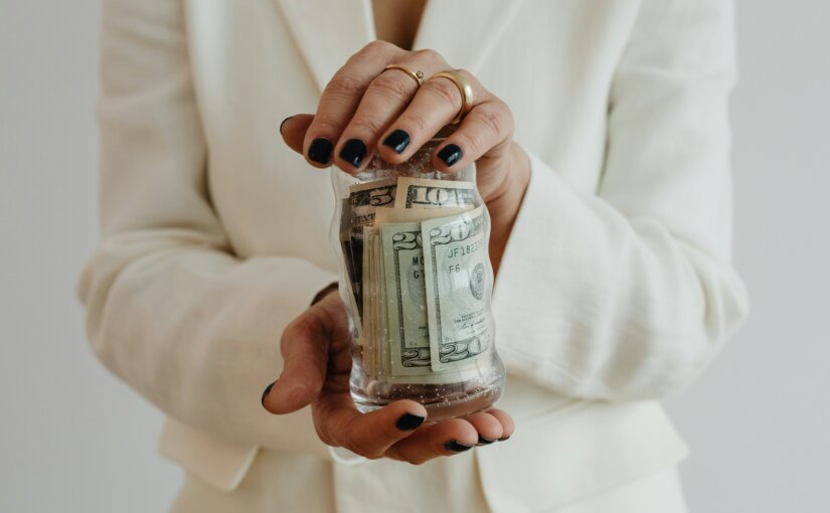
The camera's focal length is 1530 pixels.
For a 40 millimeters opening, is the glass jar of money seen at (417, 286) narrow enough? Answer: nope
